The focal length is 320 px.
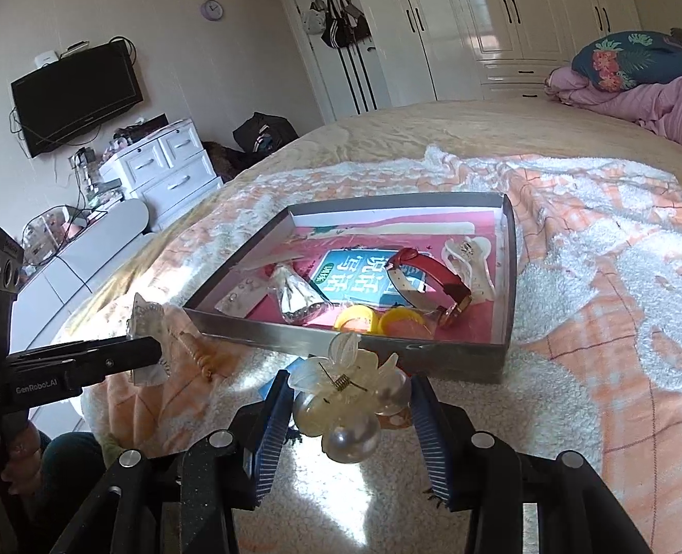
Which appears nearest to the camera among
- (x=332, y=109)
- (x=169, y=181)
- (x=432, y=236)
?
(x=432, y=236)

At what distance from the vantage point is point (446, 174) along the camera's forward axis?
0.48 metres

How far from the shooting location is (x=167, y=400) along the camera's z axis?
0.25 meters

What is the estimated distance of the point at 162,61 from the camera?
1.51 m

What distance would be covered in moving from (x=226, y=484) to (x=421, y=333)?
0.608 ft

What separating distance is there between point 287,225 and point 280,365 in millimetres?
250

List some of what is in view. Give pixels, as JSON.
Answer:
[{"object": "orange-and-white fleece blanket", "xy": [636, 323]}]

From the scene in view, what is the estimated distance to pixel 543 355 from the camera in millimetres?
182

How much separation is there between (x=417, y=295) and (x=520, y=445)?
15.3 centimetres

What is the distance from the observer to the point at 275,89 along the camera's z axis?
260.2 cm

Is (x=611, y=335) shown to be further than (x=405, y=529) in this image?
Yes

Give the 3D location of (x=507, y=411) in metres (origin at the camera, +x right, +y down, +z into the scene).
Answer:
(0.101, 0.080, 0.159)

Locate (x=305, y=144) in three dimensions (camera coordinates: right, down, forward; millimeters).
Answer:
(-142, -521, 1154)

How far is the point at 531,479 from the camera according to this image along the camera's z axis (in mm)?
57

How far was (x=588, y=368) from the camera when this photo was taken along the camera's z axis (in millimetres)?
153

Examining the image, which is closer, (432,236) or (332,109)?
(432,236)

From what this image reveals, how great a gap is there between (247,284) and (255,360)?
0.352 ft

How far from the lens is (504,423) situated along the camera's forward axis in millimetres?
154
